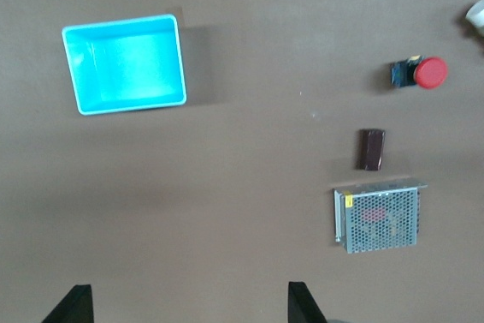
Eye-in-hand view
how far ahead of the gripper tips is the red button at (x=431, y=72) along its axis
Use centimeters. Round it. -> 26
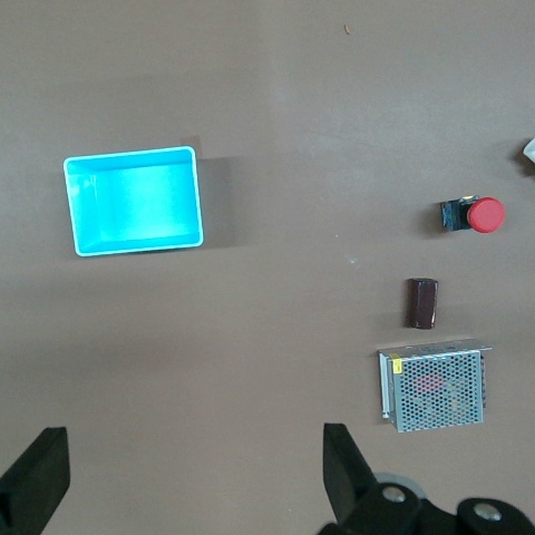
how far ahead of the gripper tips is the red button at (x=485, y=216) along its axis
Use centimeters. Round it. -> 31
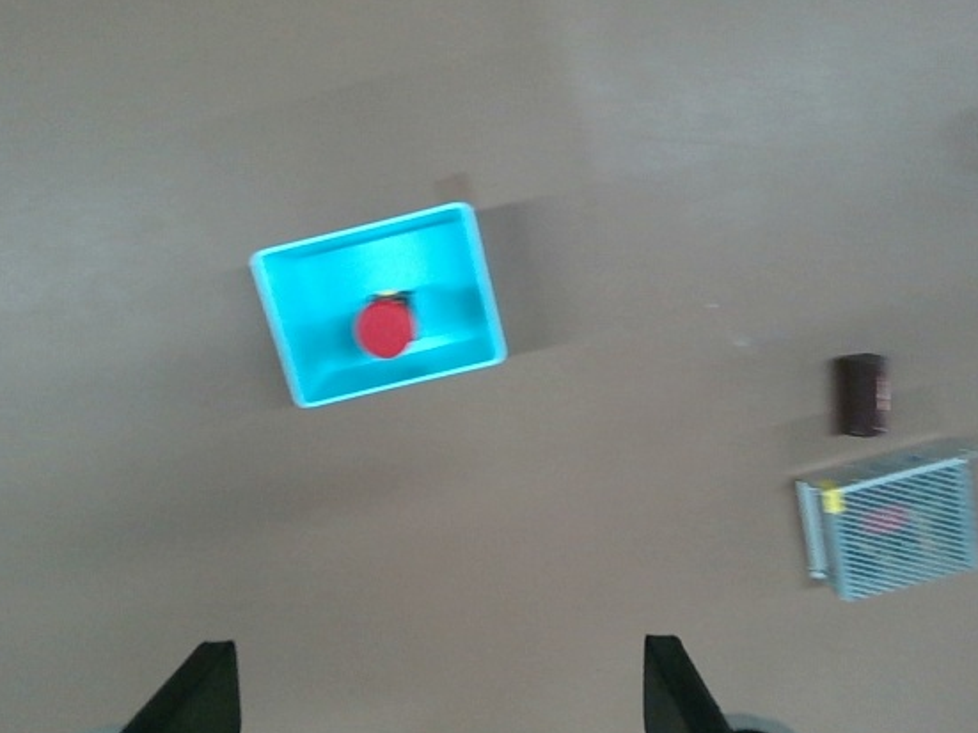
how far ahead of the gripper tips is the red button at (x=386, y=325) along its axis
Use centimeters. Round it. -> 29
